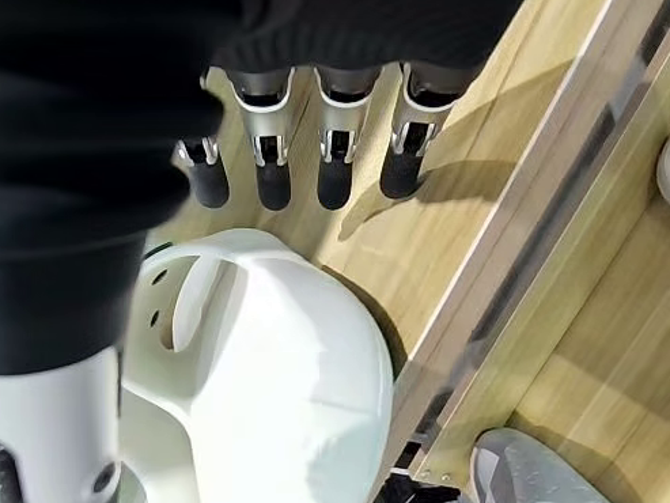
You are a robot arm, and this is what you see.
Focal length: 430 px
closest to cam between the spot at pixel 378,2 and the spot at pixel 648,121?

spot at pixel 378,2

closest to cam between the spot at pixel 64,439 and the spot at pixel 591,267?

spot at pixel 64,439

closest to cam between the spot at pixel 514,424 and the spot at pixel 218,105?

spot at pixel 218,105

